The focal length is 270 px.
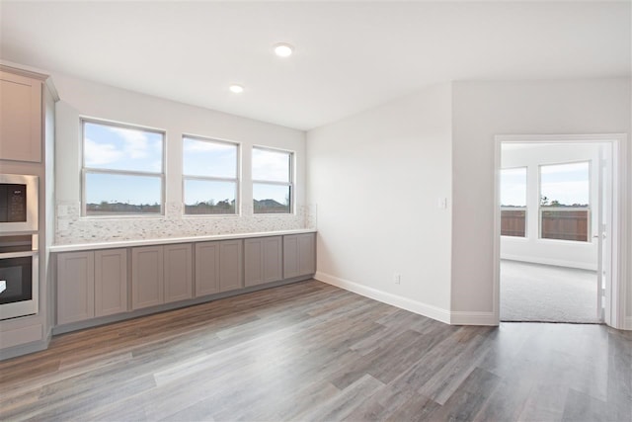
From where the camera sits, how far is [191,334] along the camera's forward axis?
2807 mm

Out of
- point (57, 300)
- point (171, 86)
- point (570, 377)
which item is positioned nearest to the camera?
point (570, 377)

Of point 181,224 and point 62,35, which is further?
point 181,224

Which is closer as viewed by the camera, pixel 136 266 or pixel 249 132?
pixel 136 266

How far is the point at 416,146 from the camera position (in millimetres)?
3424

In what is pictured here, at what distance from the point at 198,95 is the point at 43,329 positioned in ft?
9.64

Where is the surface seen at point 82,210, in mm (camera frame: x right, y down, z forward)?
(-2741, -12, 3217)

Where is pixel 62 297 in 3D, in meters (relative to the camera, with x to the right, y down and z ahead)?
(-2.56, 0.88, 2.77)

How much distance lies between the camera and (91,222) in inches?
126

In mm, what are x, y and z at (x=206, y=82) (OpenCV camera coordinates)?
(-1264, -1487, 3174)

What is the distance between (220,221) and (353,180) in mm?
2142

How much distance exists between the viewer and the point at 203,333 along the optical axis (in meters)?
2.83

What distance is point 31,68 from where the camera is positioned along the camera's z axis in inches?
94.7

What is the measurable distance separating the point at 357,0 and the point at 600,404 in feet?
10.4

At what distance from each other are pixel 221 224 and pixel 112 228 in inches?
53.4

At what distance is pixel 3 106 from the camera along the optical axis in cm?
231

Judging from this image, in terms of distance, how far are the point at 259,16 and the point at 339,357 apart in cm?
283

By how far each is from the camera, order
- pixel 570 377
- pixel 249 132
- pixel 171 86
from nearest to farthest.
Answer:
1. pixel 570 377
2. pixel 171 86
3. pixel 249 132

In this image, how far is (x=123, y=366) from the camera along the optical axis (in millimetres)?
2252

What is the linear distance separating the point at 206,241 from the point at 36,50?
2.49 meters

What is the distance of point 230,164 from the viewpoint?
4434 mm

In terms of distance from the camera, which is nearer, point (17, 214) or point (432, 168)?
point (17, 214)

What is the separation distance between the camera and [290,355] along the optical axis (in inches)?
95.4
